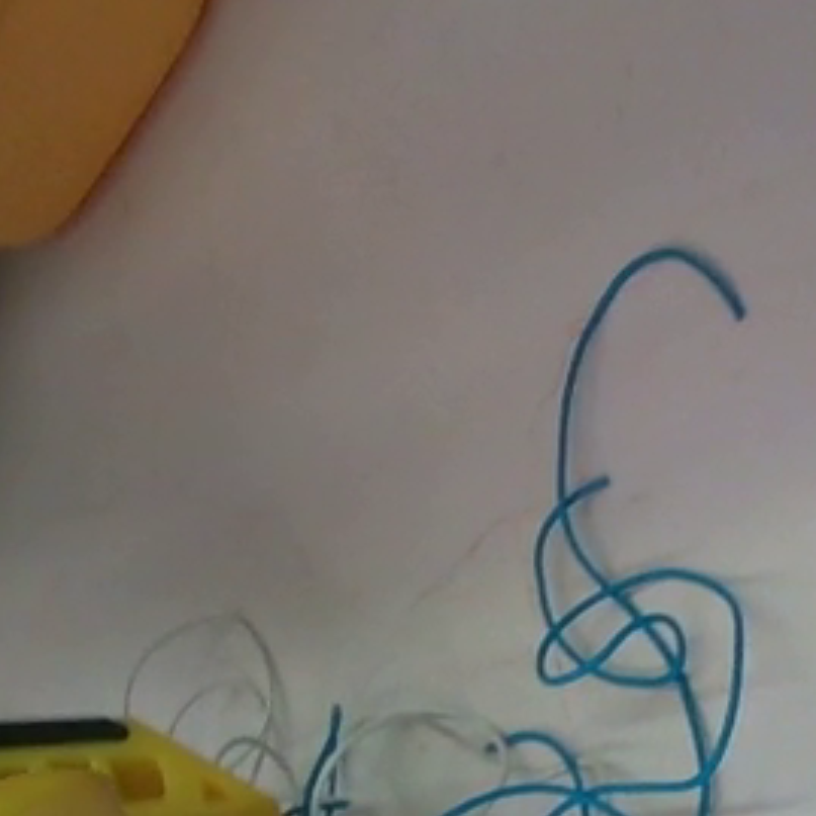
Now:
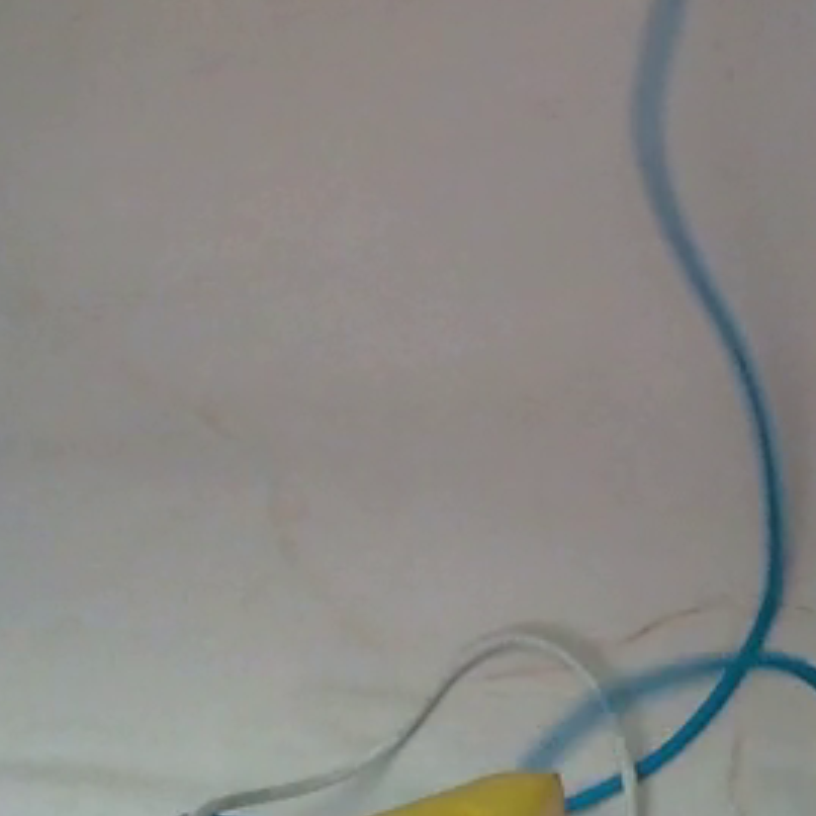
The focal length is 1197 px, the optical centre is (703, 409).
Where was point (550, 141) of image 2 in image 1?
[347, 303]
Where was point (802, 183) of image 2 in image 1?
[461, 284]
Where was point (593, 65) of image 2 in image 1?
[351, 254]
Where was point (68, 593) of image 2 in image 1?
[225, 632]
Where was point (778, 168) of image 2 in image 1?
[448, 280]
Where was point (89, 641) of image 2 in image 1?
[244, 654]
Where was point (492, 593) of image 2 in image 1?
[404, 556]
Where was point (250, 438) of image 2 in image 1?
[274, 517]
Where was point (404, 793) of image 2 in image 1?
[403, 674]
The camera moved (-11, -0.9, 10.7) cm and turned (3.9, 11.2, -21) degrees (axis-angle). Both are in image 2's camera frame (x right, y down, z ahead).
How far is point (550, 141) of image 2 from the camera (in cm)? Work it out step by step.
Same point in image 1: (347, 303)
Lens distortion: small
Without the rotation = (347, 303) rotated by (-3.9, -11.2, 21) degrees = (136, 205)
Shift in x = 136 − 550 = -414 px
Pixels from centre = 136 − 703 = -567 px
Depth = (focal length × move right − pixels from centre × move ahead) ÷ shift = (1197 × (-11) − (-567) × 10.7) ÷ (-414) = (-13167 − (-6066.9)) ÷ (-414) = -7100.1 ÷ (-414) = 17.2 cm
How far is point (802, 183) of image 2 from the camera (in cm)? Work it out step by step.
Same point in image 1: (461, 284)
Lens distortion: small
Without the rotation = (461, 284) rotated by (-3.9, -11.2, 21) degrees = (263, 234)
Shift in x = 263 − 802 = -539 px
Pixels from centre = 263 − 703 = -440 px
Depth = (focal length × move right − pixels from centre × move ahead) ÷ shift = (1197 × (-11) − (-440) × 10.7) ÷ (-539) = (-13167 − (-4708)) ÷ (-539) = -8459 ÷ (-539) = 15.7 cm
